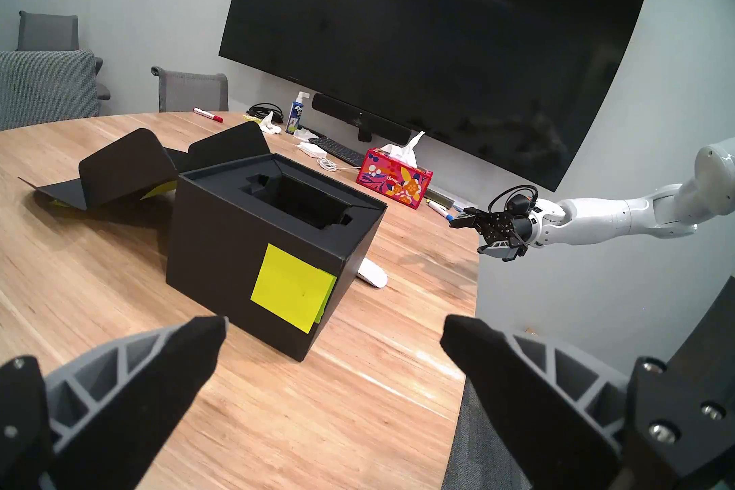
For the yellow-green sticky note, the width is 81 mm.
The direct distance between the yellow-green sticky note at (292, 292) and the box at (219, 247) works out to 98 mm.
